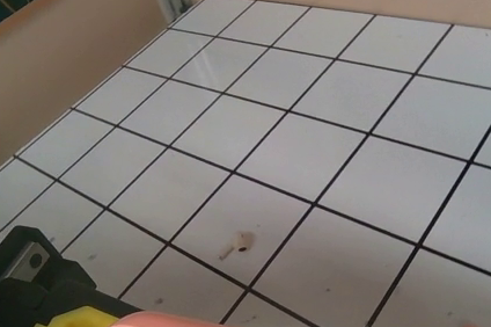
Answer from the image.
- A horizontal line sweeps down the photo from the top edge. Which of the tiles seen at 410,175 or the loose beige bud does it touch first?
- the tiles
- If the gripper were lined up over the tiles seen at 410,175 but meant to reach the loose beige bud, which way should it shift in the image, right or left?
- left
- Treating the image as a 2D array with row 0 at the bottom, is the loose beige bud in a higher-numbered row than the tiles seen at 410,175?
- no
